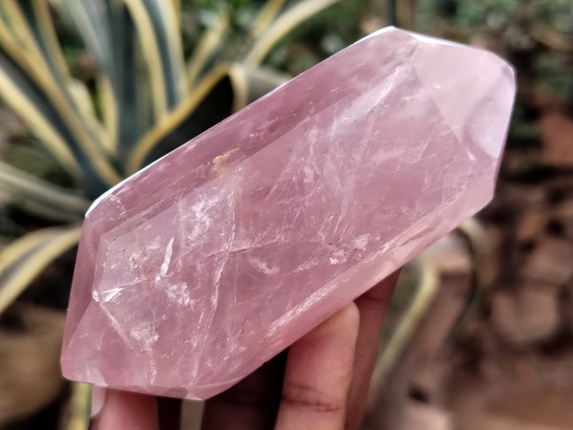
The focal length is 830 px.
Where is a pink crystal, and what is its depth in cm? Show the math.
Pixel: (284, 215)
Opposite edges: (62, 364), (505, 66)
Size in pixels = √((505 - 62)² + (364 - 66)²) = 534 px
Physical size ≈ 12.5 cm
Distance = focal length · physical size / size in pixels = 830 · 12.5 / 534 = 19.4 cm
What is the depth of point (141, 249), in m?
0.19
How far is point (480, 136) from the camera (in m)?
0.20
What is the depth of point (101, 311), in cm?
18.9
